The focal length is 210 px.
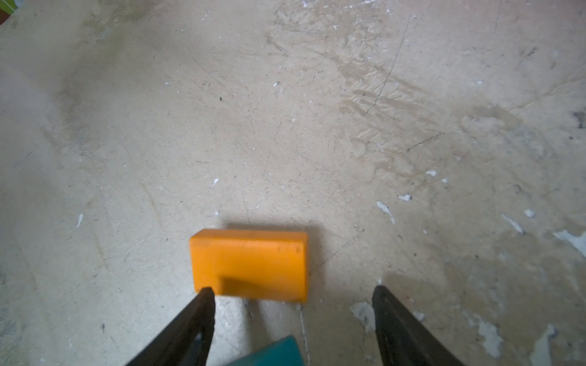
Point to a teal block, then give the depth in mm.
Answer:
(270, 352), 95 mm

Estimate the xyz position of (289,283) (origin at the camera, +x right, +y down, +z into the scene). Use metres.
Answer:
(-0.001, 0.044, 0.095)

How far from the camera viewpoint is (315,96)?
5.54 inches

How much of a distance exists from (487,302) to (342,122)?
0.112 m

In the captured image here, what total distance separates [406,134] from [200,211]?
0.135m

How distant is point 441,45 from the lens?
136 mm

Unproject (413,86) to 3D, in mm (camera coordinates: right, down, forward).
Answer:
(77, -57, 131)

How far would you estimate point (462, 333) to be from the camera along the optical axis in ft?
0.307

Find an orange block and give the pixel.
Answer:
(250,264)

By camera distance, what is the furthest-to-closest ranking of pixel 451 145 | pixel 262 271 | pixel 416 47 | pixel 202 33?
1. pixel 202 33
2. pixel 416 47
3. pixel 451 145
4. pixel 262 271

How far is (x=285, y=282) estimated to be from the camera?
0.313ft

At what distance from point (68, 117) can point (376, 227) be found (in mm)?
258

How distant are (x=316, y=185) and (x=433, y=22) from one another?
0.135 m

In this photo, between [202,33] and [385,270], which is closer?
[385,270]

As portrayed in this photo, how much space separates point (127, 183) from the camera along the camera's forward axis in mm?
147

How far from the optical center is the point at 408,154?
119mm

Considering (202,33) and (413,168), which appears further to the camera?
(202,33)

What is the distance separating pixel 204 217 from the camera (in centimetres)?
13.0

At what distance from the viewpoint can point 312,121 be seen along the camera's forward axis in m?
0.136
